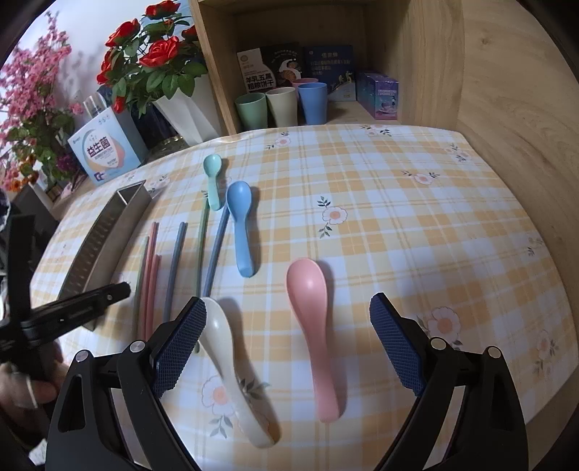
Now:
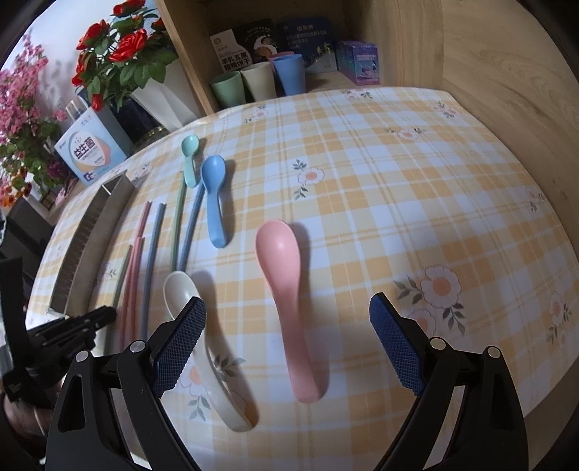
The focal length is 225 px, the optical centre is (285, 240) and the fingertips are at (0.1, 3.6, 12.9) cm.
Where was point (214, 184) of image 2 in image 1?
[240, 212]
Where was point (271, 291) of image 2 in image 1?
[300, 324]
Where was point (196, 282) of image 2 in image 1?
[224, 309]
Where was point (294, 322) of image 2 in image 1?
[322, 353]
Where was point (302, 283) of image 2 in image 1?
[328, 318]
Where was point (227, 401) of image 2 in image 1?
[254, 421]
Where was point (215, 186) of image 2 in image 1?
[242, 214]
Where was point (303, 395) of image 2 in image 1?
[325, 415]
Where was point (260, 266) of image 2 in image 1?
[290, 300]
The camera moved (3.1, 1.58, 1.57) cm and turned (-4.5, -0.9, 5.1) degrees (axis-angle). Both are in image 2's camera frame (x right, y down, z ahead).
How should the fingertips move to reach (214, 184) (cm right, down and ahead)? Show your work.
Match in image 1: (240, 212)
Lens distortion: too large to triangulate
Depth ≈ 26.4 cm
Right of the camera ≈ -8.9 cm
Down from the camera ≈ -6.9 cm
From the fingertips = (right, down, depth) - fingertips = (-8.9, -6.9, 26.4) - (0.1, 3.6, 12.9) = (-9.0, -10.5, 13.5) cm
Is that point where the fingertips would close? no
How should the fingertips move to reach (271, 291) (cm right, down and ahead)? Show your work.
Match in image 1: (300, 324)
Lens distortion: small
Corrected for the turn = (300, 324) rotated by (4.5, 0.9, -5.1) degrees = (310, 303)
Shift in x = 310 - 271 = 39 px
Pixels from centre = 310 - 285 = 25 px
Depth = (focal length × move right - pixels from centre × move ahead) / shift = (225 × 3.1 - 25 × 1.57) / 39 = (697.5 - 39.25) / 39 = 658.25 / 39 = 16.9 cm
Right of the camera = (x - centre x) × depth / focal length = (271 - 285) × 16.9 / 225 = -1.1 cm
Down from the camera = (y - centre y) × depth / focal length = (291 - 240) × 16.9 / 225 = 3.8 cm
From the fingertips = (right, down, depth) - fingertips = (-1.1, 3.8, 16.9) - (0.1, 3.6, 12.9) = (-1.2, 0.2, 4.0) cm
Is that point where the fingertips would close? no
